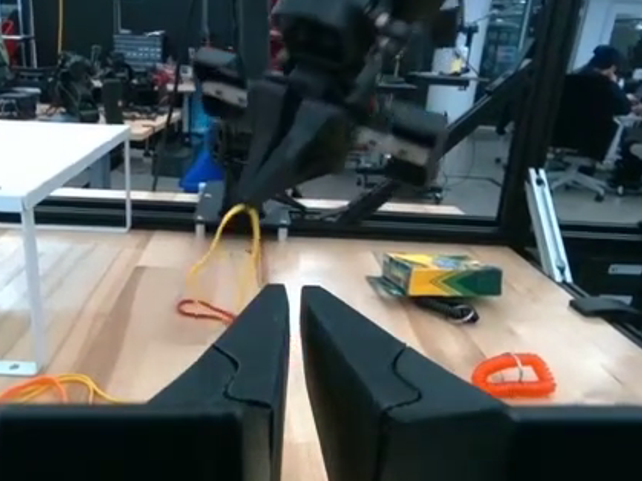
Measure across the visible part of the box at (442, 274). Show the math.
True size: about 11.5 cm
Edges: (382, 274), (501, 274)
Apparent size = 501 - 382 = 119 px
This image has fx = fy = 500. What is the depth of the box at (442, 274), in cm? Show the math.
Distance = focal length * true size / apparent size = 500 * 11.5 / 119 = 48.3 cm
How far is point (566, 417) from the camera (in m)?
0.04
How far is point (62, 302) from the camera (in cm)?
46.5
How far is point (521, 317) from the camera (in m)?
0.48
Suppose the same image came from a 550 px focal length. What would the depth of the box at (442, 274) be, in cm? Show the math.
Distance = focal length * true size / apparent size = 550 * 11.5 / 119 = 53.2 cm
